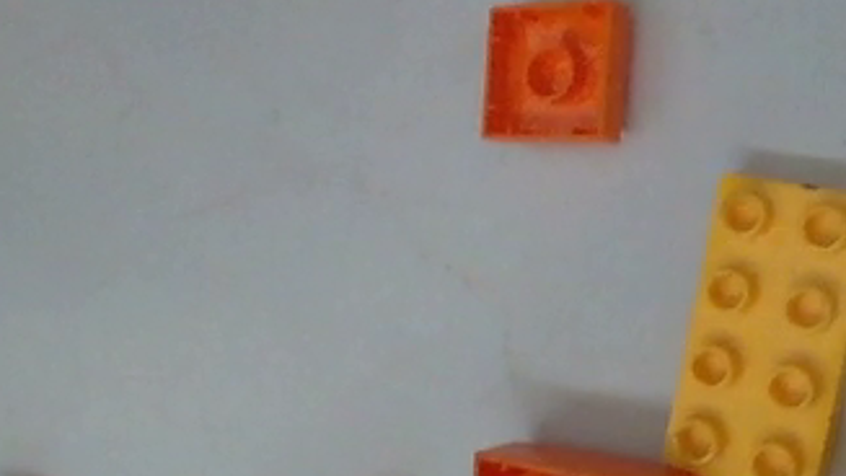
In the image, should the orange brick at pixel column 557, row 68 move up or down to reach the small yellow block at pixel column 792, row 247?
down
Is the small yellow block at pixel column 792, row 247 to the left or right of the orange brick at pixel column 557, row 68 in the image?
right
Does the orange brick at pixel column 557, row 68 span more than 2 cm in width? True or false?
true
